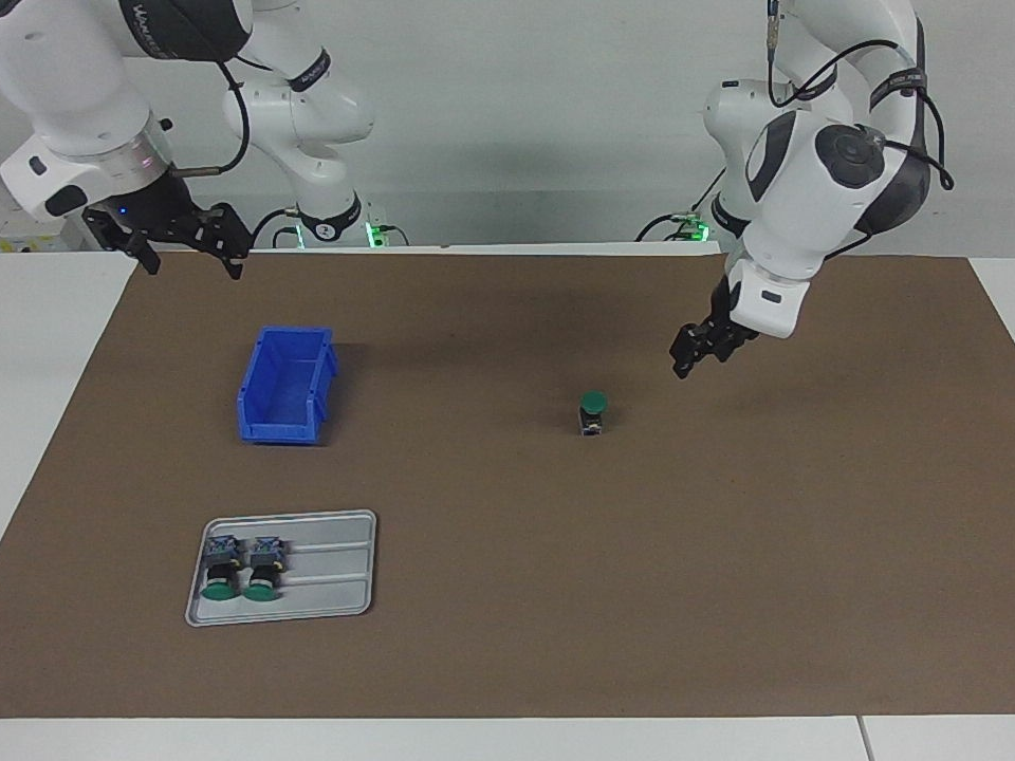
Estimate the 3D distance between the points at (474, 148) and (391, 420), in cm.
101.6
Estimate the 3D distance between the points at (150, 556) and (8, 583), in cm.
17.7
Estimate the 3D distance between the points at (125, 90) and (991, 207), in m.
2.304
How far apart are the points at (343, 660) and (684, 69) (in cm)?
150.1
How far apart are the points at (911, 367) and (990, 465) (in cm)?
19.6
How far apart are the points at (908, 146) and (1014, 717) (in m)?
0.694
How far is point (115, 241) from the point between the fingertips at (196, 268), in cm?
8.0
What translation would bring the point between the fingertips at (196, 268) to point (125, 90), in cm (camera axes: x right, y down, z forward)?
5.6, -10.5, -21.7
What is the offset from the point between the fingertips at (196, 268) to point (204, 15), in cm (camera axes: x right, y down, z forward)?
12.1, -16.3, -22.0
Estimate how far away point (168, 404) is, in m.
1.030
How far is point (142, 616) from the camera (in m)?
0.842
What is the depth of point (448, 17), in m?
1.482
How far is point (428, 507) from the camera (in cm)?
93.9
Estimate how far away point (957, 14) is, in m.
1.520
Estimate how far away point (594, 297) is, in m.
1.181
